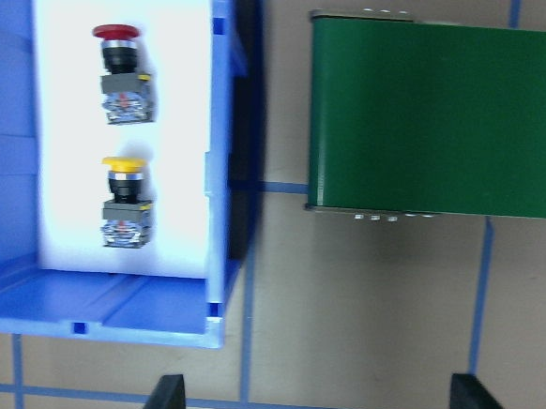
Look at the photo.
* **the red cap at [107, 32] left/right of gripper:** left
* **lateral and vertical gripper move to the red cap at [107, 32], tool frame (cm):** left: 15.8; up: 19.1
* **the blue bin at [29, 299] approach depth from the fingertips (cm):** 18.2
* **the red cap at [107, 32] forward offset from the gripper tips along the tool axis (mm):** 209
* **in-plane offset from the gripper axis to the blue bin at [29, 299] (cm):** left: 21.9; down: 2.1
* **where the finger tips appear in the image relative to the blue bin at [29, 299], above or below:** below
